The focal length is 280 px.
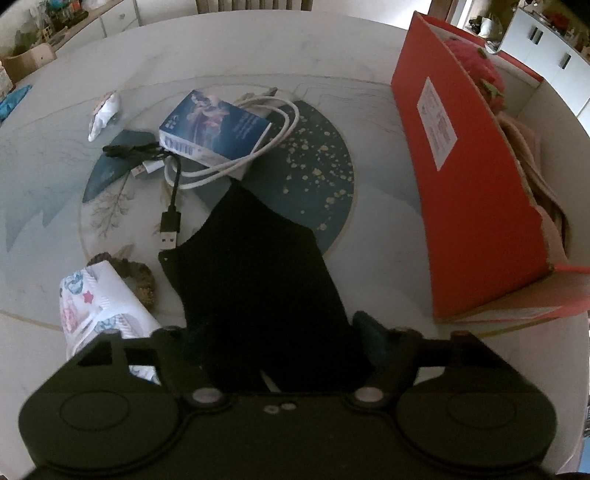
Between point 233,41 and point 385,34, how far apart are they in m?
0.273

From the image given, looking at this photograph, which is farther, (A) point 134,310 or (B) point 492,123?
(A) point 134,310

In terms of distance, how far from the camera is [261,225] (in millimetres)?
185

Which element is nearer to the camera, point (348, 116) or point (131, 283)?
point (131, 283)

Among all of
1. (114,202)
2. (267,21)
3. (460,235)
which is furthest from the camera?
(267,21)

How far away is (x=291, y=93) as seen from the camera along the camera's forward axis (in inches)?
10.04

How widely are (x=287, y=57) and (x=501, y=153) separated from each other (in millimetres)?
301

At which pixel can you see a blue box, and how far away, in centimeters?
(214, 129), 18.3 centimeters

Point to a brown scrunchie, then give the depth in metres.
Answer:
[136,277], 0.160 metres

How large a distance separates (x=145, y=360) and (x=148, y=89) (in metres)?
0.321

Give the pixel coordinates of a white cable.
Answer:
(265,147)

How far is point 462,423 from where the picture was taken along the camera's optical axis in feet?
0.140

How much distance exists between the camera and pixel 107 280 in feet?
0.476

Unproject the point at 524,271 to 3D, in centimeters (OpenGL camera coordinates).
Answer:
(9.5, -0.8, -8.1)

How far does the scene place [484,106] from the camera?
104 millimetres

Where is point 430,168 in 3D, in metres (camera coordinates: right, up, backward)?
(0.107, 0.063, -0.183)

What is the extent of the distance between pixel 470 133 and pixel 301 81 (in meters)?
0.210

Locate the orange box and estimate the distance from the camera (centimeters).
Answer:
(468, 185), 13.0 centimeters

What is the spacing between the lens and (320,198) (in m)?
0.201

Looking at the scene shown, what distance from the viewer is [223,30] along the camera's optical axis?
334 mm

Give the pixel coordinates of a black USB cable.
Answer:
[169,221]

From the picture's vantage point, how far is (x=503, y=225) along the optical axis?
9.8 centimetres

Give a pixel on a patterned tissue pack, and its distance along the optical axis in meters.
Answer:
(100,299), 0.142 meters
